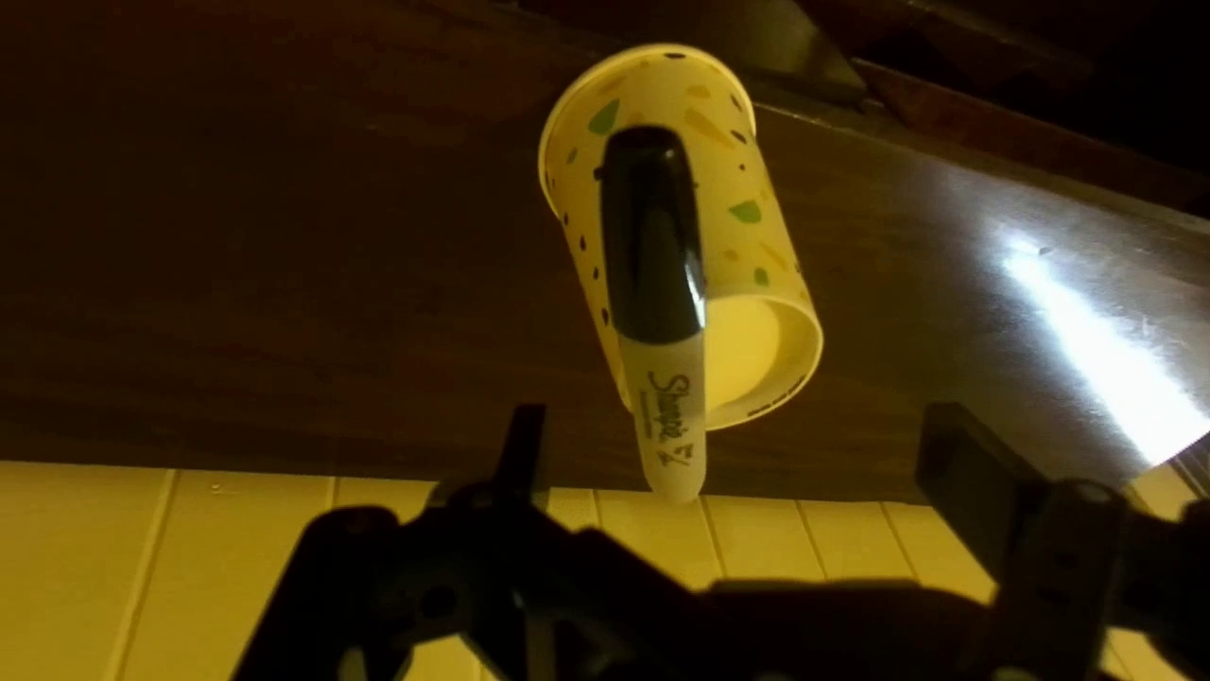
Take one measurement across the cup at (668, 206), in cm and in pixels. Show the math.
Real size ~ 13.0 cm
Edge pixels: (614, 55), (745, 421)
Apparent size = sqrt((745 - 614)**2 + (421 - 55)**2) = 389 px
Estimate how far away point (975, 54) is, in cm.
53.7
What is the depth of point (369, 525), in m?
0.106
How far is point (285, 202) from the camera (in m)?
0.256
